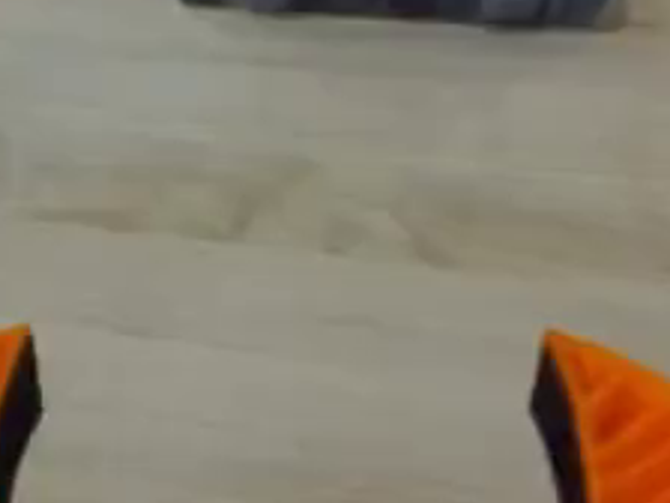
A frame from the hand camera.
What is the distance between the camera and point (130, 294)?
34.3 cm
Report the depth value at point (468, 31).
39.7 cm
How far does point (527, 318) lie from the point of view of this shot?
33.5 cm
How far is point (204, 13) to point (602, 124)?
14.6 cm
Tell me how far into the scene point (668, 471) sits, measured from the camera.
15.7 cm
Kindly provide the distance between point (468, 31) and point (527, 318).
11.6 cm
what's the real distance point (67, 405) to point (668, 471)
20.9 cm
